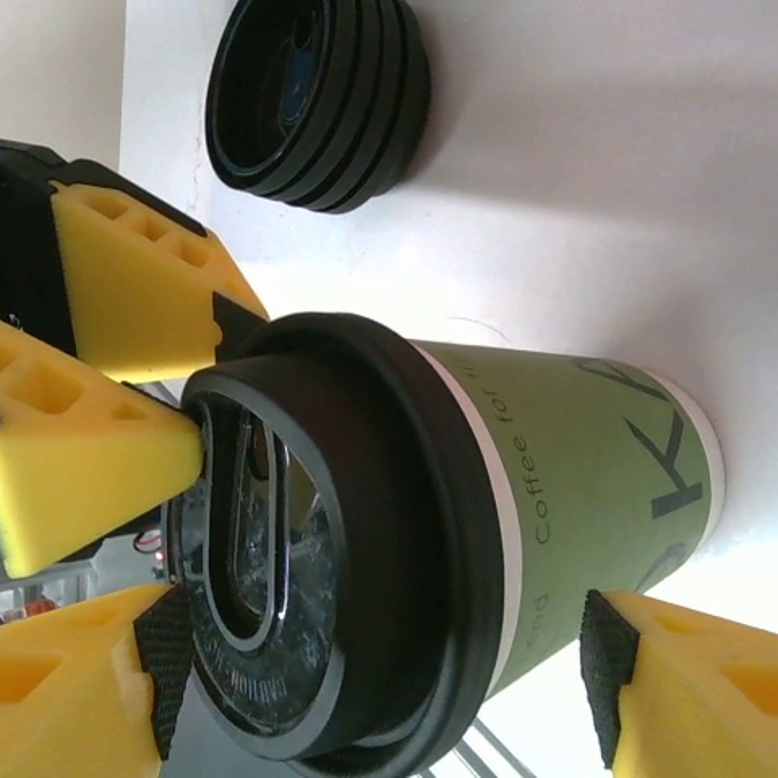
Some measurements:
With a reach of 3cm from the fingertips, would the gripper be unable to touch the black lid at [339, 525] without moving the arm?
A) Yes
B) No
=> B
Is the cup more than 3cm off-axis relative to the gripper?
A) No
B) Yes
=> A
